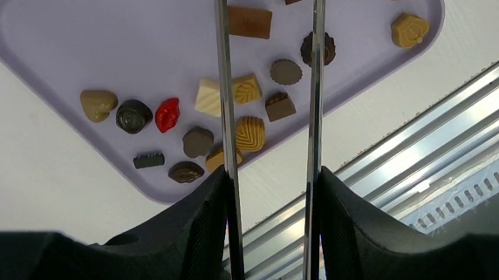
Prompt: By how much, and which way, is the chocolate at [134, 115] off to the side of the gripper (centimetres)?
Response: 11.6 centimeters to the left

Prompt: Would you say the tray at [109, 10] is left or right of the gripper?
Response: left

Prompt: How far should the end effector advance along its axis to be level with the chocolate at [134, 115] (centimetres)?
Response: 11.2 centimeters

